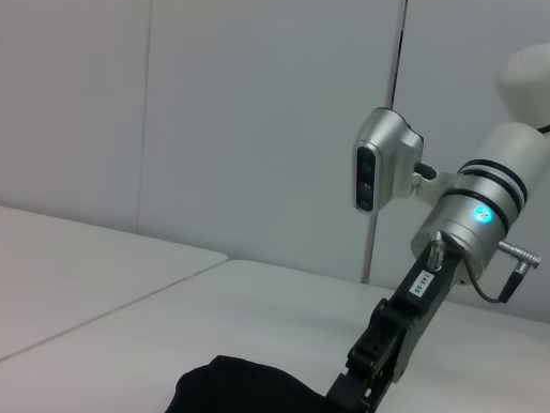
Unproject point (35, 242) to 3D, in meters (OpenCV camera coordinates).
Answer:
(-0.335, 0.050, 0.920)

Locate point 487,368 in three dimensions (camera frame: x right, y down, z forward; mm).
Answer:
(210, 161, 647)

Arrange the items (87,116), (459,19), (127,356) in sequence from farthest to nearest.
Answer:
(87,116), (459,19), (127,356)

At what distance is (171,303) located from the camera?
73.4cm

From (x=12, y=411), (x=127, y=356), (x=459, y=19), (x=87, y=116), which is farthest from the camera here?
(x=87, y=116)

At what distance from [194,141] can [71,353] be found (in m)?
0.458

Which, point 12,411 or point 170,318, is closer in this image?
point 12,411

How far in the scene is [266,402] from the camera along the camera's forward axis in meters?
0.505

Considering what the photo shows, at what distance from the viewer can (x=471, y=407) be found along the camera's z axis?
0.558 meters

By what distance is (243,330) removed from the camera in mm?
675

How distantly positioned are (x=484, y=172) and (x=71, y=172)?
0.721 metres

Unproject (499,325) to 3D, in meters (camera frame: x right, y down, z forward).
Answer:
(0.268, 0.143, 0.782)

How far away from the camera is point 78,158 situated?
1.049 metres

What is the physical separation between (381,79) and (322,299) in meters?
0.297

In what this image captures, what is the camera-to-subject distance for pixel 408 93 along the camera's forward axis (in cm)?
84.8

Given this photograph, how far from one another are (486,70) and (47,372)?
60.7 centimetres

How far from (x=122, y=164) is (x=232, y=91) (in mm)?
220

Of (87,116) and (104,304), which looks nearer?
(104,304)

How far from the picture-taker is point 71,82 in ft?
3.385

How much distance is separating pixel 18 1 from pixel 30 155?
243 mm

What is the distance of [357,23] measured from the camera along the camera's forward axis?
85.7 cm

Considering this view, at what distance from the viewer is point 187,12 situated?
3.095 feet

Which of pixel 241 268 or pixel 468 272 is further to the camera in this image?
pixel 241 268
